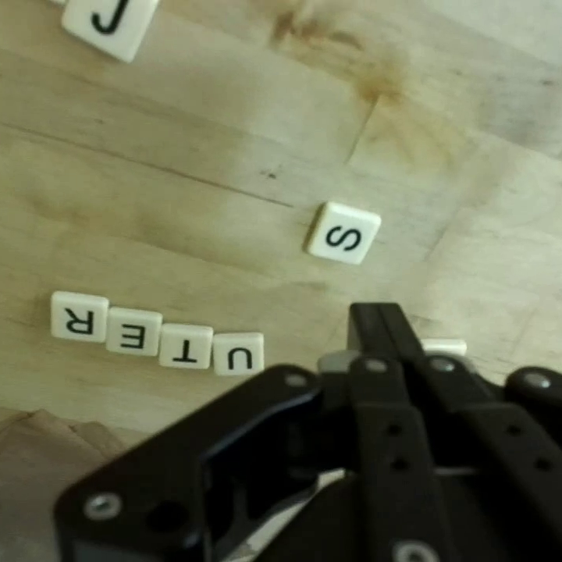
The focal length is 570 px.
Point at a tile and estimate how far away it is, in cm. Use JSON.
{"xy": [346, 229], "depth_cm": 18.7}
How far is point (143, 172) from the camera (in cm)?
17.0
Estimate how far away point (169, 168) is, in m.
0.17
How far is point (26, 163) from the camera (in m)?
0.17
